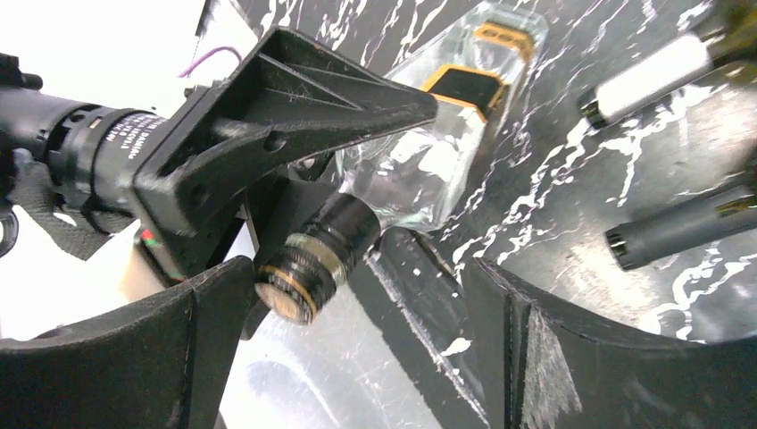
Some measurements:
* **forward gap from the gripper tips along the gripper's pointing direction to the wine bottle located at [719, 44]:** 5.1 in
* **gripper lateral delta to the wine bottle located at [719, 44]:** 8.0 in right
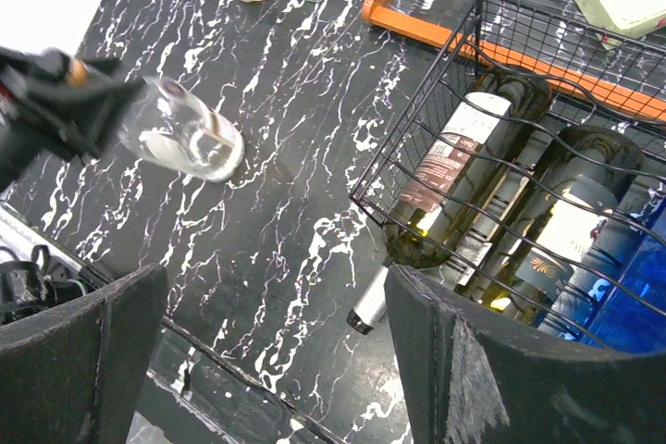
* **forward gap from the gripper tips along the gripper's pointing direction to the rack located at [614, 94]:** 10.2 in
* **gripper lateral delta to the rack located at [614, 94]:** 12.6 in right
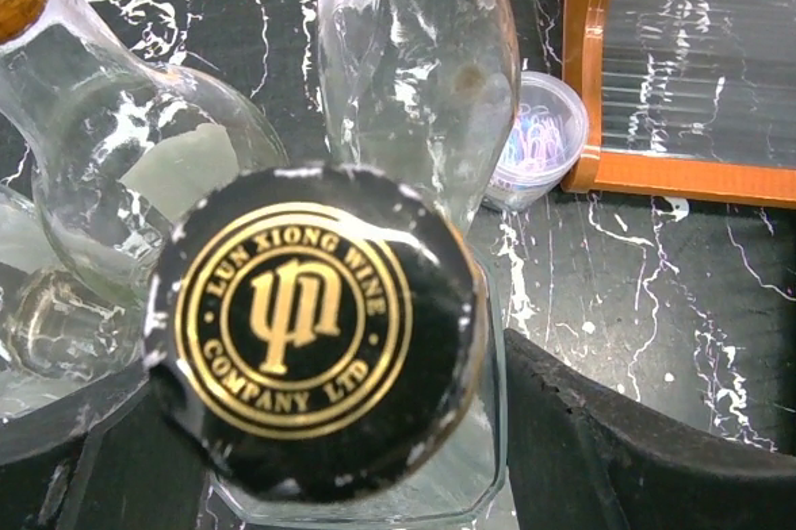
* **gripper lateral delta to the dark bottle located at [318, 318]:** 0.2 in left
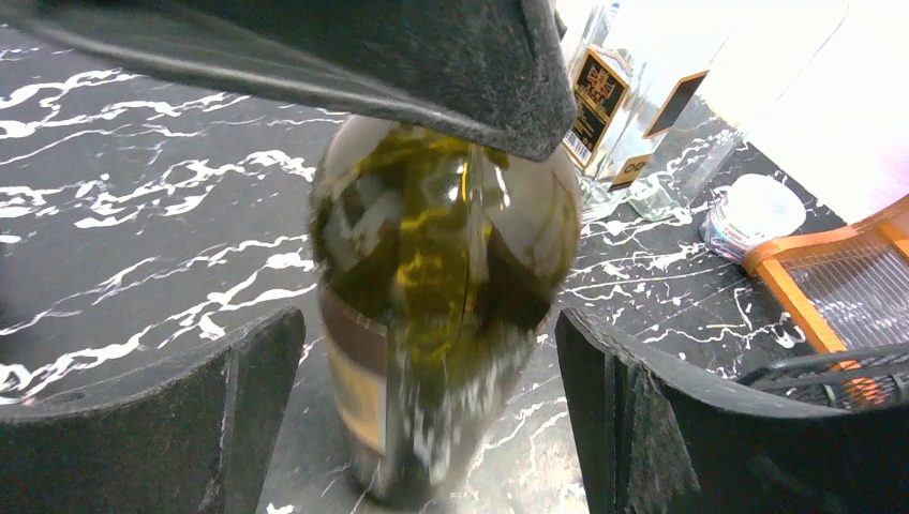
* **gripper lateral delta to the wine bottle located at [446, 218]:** 0.2 in right
